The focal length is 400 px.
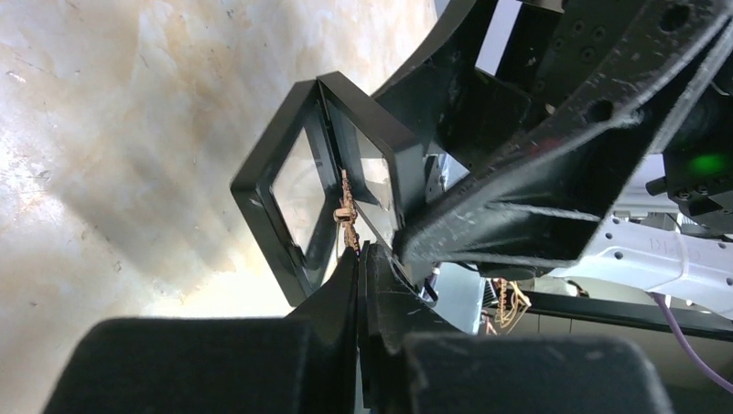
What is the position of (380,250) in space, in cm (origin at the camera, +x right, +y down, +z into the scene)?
(0.5, 1.6, 14.3)

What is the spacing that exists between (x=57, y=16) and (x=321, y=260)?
0.392 ft

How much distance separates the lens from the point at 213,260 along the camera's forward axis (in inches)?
7.16

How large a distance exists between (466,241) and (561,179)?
0.044 m

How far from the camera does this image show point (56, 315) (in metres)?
0.123

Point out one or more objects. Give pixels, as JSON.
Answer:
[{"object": "small gold-brown ornament", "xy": [345, 211]}]

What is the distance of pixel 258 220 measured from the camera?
128mm

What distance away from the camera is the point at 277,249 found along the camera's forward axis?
0.445ft

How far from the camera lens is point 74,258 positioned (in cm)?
12.6

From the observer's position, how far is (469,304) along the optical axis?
2.619ft

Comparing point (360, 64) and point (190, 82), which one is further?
point (360, 64)

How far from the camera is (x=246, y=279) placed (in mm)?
203

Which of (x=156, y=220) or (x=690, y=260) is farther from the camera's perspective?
(x=690, y=260)

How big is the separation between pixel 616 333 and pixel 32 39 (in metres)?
4.920

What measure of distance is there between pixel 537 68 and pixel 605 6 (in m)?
0.044

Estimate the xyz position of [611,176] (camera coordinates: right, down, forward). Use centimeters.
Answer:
(9.1, -1.1, 14.5)

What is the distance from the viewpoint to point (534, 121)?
181 millimetres

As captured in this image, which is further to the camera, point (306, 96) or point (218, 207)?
point (218, 207)
